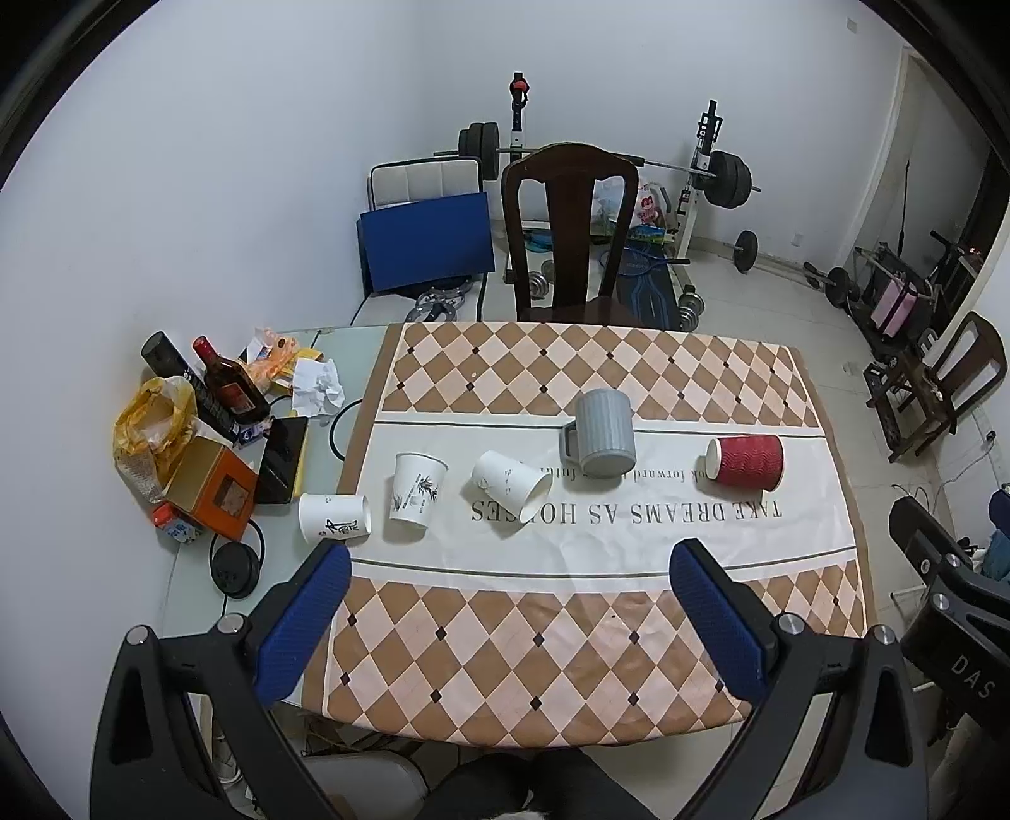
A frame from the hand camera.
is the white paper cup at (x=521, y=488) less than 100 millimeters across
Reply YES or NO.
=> YES.
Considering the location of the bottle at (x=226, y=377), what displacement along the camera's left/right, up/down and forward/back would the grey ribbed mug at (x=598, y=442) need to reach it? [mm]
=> Left 576 millimeters / up 101 millimeters / forward 21 millimeters.
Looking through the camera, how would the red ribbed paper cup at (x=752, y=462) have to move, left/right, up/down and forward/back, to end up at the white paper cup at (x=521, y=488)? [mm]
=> Left 331 millimeters / down 23 millimeters / back 8 millimeters.
